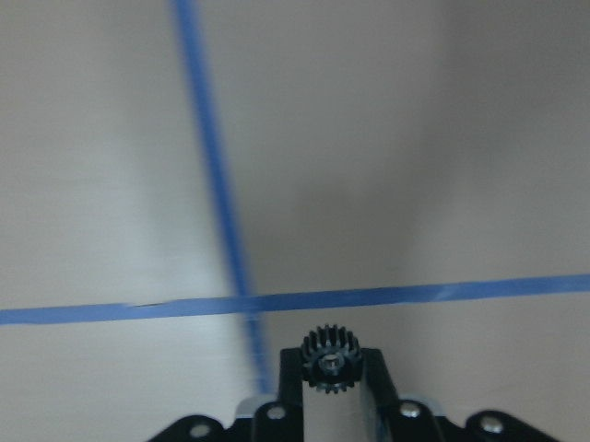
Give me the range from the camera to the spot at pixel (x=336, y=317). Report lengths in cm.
21.9 centimeters
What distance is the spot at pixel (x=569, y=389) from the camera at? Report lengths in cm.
22.6 centimeters
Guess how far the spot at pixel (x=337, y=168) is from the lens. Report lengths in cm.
19.6 centimeters
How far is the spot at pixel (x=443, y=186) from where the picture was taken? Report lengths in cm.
19.6 centimeters
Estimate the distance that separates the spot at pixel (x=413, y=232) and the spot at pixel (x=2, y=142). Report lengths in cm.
19.7 centimeters
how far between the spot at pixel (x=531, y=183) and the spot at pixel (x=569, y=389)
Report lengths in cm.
11.8 centimeters
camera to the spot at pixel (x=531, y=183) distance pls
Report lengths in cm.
19.4 centimeters
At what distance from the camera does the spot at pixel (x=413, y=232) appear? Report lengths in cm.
20.4 centimeters
